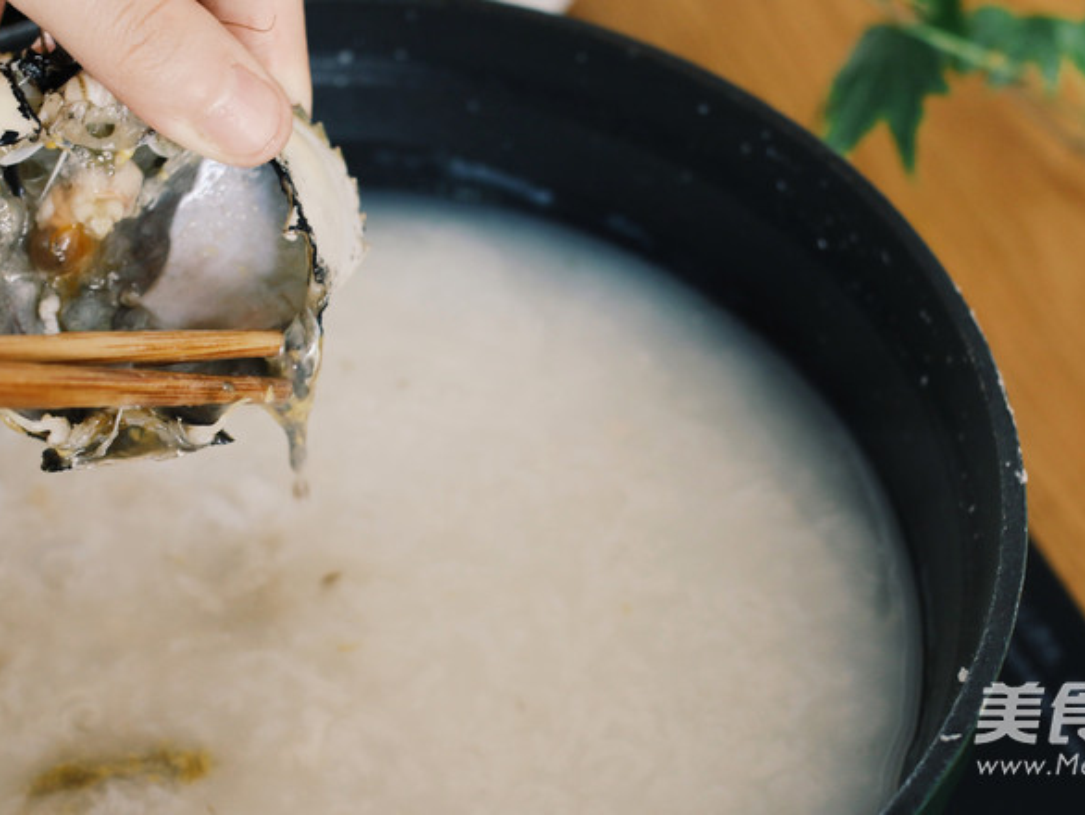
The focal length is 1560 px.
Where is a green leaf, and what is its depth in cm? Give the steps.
Pixel: (884, 89)
Edges: (841, 150), (917, 39)
Span in the image = √((917 − 841)² + (150 − 39)²) = 135 px
True span ≈ 3.8 cm
Distance from the camera = focal length × true span ÷ span in the image = 1560 × 3.8 ÷ 135 = 43.9 cm
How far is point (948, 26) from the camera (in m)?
0.44
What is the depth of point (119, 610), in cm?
41.1
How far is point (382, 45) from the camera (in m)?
0.45
